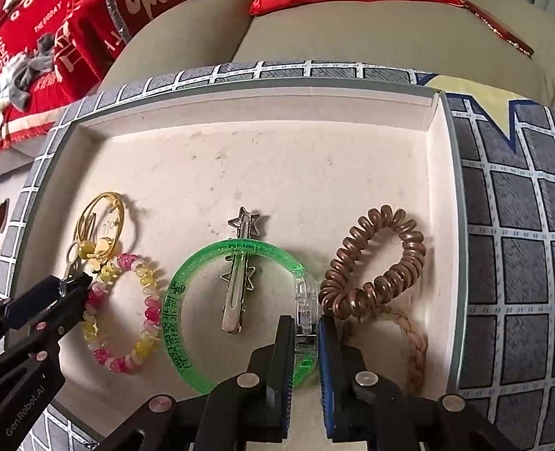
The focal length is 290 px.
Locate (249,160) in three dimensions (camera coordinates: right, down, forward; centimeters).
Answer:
(-1.7, -3.9, 16.8)

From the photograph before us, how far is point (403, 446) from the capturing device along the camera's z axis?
0.138 ft

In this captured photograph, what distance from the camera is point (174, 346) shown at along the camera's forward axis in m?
0.122

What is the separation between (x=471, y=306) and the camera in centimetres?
11.3

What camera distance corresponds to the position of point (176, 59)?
0.363 metres

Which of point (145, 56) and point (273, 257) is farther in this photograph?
point (145, 56)

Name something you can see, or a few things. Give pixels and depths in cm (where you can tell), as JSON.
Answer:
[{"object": "green bangle", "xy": [173, 306]}, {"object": "tray", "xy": [265, 89], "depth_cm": 15.4}, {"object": "star clip", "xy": [240, 275], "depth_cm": 13.5}, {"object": "brown coil tie", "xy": [376, 261]}]

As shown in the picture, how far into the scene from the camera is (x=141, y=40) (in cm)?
40.7

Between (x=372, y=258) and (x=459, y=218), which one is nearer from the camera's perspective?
(x=459, y=218)

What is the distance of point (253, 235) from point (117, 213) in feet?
0.351

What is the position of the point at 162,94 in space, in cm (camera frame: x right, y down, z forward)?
(-8.2, -9.3, 17.5)

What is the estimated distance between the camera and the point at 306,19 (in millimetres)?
394

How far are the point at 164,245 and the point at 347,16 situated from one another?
0.449 m

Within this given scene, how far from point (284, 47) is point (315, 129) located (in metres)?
0.294

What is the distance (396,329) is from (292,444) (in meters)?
0.075

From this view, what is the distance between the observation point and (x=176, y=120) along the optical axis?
0.624ft

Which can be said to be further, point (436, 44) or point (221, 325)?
point (436, 44)

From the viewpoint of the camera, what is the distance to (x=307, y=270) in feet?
0.406
